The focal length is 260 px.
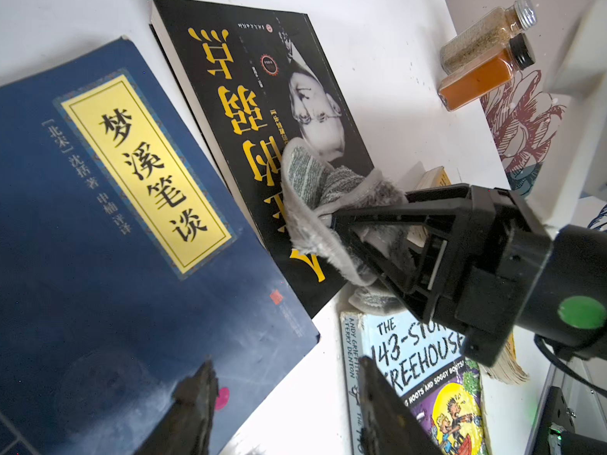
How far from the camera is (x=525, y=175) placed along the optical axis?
0.599 meters

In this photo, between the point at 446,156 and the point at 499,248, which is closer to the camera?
the point at 499,248

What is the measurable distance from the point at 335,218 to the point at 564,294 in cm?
11.7

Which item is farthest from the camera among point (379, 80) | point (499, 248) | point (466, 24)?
point (466, 24)

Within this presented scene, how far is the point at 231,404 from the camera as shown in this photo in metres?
0.130

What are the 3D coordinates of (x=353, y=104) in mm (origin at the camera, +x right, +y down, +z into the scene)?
(52, -124, 280)

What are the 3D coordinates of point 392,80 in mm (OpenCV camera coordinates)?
(114, -179, 343)

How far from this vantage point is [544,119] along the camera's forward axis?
0.555 meters

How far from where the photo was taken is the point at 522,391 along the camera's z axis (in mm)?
394

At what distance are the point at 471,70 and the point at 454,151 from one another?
0.352ft

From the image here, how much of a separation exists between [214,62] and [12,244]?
14.0 cm

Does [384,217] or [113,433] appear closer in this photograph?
[113,433]

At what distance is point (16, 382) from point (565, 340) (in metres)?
0.246

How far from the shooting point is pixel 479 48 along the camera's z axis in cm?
42.6

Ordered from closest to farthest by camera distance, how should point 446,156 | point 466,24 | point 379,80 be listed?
point 379,80 < point 446,156 < point 466,24

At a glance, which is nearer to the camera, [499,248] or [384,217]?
[499,248]

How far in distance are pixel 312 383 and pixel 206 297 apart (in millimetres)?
105

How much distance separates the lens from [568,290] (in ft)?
0.441

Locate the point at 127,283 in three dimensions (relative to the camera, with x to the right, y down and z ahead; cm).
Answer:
(-8.1, 2.4, 11.3)

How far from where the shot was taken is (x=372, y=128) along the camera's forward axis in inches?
11.51

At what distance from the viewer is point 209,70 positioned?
16.0 centimetres

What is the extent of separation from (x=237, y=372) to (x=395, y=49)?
1.360 feet

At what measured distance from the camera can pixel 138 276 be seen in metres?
0.116
